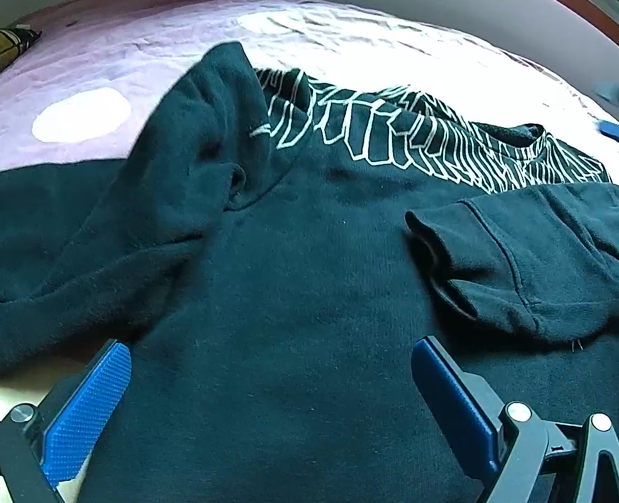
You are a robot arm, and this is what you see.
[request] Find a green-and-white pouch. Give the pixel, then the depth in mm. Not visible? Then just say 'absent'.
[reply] absent
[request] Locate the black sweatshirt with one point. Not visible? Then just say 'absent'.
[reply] x=300, y=330
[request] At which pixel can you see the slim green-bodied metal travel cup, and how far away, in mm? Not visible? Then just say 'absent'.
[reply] absent
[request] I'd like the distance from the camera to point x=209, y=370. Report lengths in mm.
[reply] approx. 134 mm
